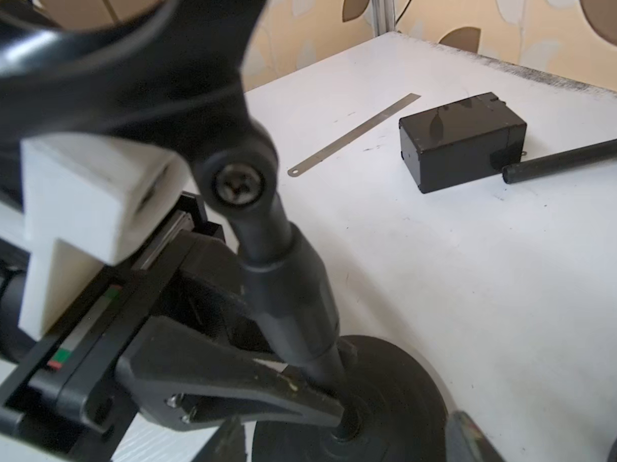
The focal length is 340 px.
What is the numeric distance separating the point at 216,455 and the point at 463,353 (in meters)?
0.182

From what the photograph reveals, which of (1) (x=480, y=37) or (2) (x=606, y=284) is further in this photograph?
(1) (x=480, y=37)

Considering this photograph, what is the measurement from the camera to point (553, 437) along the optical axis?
0.546 ft

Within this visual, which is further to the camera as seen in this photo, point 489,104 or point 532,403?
point 489,104

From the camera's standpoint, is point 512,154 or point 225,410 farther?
point 512,154

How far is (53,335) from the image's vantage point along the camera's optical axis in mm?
116

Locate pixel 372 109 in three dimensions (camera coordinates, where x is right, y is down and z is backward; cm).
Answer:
(9.3, -16.0, -47.6)

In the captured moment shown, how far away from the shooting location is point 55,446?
0.110 meters

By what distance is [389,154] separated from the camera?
38.9 centimetres

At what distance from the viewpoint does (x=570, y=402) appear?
0.175m

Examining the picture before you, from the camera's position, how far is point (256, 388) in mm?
115

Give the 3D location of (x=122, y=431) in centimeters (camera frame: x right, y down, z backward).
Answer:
(-6.3, 6.4, -12.0)

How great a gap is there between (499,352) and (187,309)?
0.614 feet

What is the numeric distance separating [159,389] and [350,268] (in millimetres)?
191

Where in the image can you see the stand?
[294,291]

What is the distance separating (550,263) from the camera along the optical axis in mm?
239

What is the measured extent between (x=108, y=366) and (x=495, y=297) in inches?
9.12

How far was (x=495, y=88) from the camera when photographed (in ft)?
1.437
